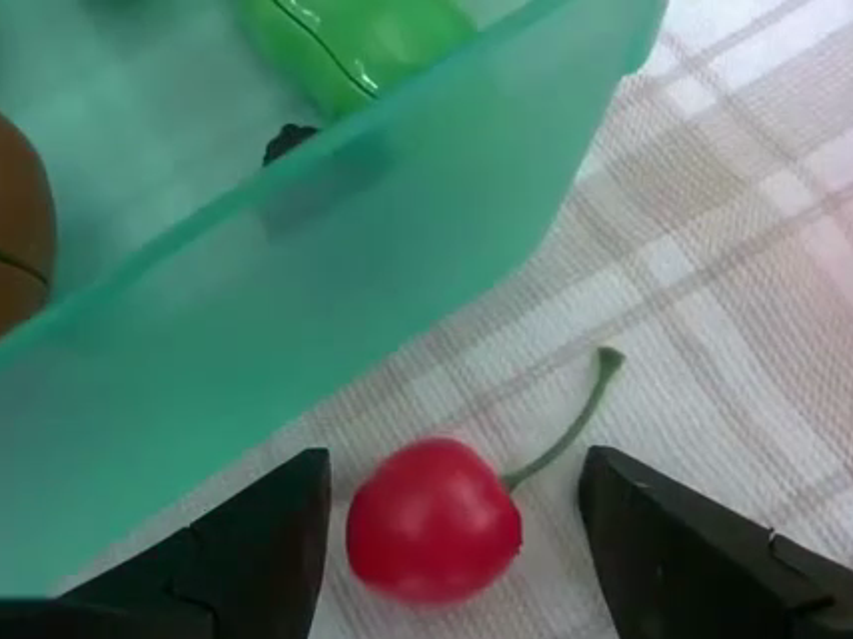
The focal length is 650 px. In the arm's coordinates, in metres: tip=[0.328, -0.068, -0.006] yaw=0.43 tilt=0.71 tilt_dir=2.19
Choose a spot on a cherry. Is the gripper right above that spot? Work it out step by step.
Cherry: pixel (434, 518)
Where the gripper would land: (463, 479)
Gap right in the picture ≈ -0.003 m
Gap up in the picture ≈ -0.009 m
Picture right, in the arm's axes = (cos(yaw), sin(yaw)) = (cos(0.43), sin(0.43)) = (0.909, 0.417)
Picture up, in the arm's axes = (-sin(yaw), cos(yaw)) = (-0.417, 0.909)
Move = gap right × picture right + gap up × picture up = -0.003 × (0.909, 0.417) + (-0.009) × (-0.417, 0.909) = (0.001, -0.009) m
Goal = tip + move = (0.328, -0.068) + (0.001, -0.009) = (0.329, -0.077) m
Distance to move = √(0.001² + (-0.009)²) = 0.009 m
Lined up (within 0.02 m)? 0.009 < 0.02, so yes
